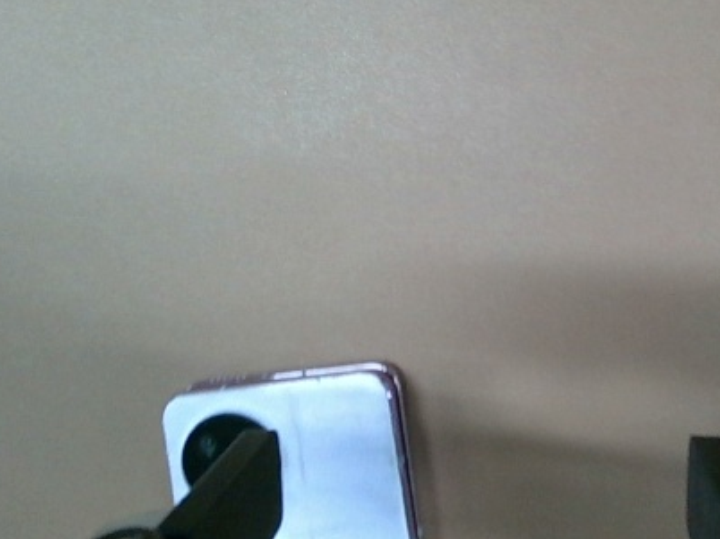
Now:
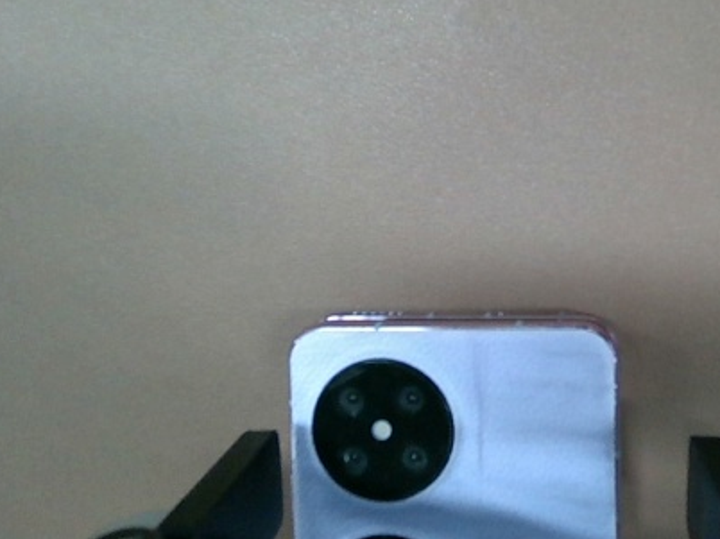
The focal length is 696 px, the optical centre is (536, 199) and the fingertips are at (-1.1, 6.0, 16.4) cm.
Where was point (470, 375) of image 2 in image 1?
[288, 417]
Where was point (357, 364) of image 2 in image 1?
[209, 418]
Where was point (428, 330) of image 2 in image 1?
[256, 389]
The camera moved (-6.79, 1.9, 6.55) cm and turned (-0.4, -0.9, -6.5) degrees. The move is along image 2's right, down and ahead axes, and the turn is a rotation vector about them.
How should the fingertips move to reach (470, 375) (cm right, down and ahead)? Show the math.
Same point in image 1: (288, 417)
Lens distortion: small
Without the rotation = (288, 417) rotated by (0.4, 0.9, 6.5) degrees = (278, 382)
Shift in x = 278 - 470 = -192 px
Pixels from centre = 278 - 536 = -258 px
Depth = (focal length × move right - pixels from centre × move ahead) / shift = (696 × (-6.79) - (-258) × 6.55) / (-192) = (-4725.84 - (-1689.9)) / (-192) = -3035.94 / (-192) = 15.8 cm
Right of the camera = (x - centre x) × depth / focal length = (470 - 536) × 15.8 / 696 = -1.5 cm
Down from the camera = (y - centre y) × depth / focal length = (375 - 199) × 15.8 / 696 = 4.0 cm
Offset = (right, down, depth) - fingertips = (-1.5, 4.0, 15.8) - (-1.1, 6.0, 16.4) = (-0.4, -2.0, -0.6) cm
Between the fingers? no
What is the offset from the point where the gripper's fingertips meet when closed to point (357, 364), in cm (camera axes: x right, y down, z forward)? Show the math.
Same point in image 1: (209, 418)
Lens distortion: small
Without the rotation = (209, 418) rotated by (0.4, 0.9, 6.5) degrees = (201, 374)
Shift in x = 201 - 357 = -156 px
Pixels from centre = 201 - 536 = -335 px
Depth = (focal length × move right - pixels from centre × move ahead) / shift = (696 × (-6.79) - (-335) × 6.55) / (-156) = (-4725.84 - (-2194.25)) / (-156) = -2531.59 / (-156) = 16.2 cm
Right of the camera = (x - centre x) × depth / focal length = (357 - 536) × 16.2 / 696 = -4.2 cm
Down from the camera = (y - centre y) × depth / focal length = (364 - 199) × 16.2 / 696 = 3.8 cm
Offset = (right, down, depth) - fingertips = (-4.2, 3.8, 16.2) - (-1.1, 6.0, 16.4) = (-3.1, -2.2, -0.2) cm
Between the fingers? no
